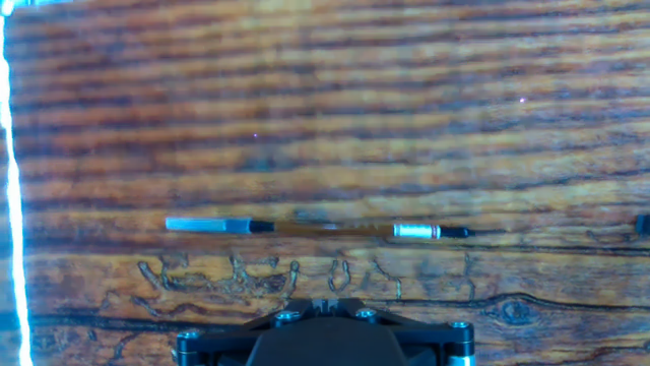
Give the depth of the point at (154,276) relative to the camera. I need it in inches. Around 15.2 in.
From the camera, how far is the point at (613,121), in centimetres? Around 36.2 cm.
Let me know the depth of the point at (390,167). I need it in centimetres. Around 37.4 cm.
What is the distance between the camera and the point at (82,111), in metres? Around 0.396 m.
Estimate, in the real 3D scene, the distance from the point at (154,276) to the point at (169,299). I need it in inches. Around 0.9 in.
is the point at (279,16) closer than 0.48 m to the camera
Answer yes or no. Yes.
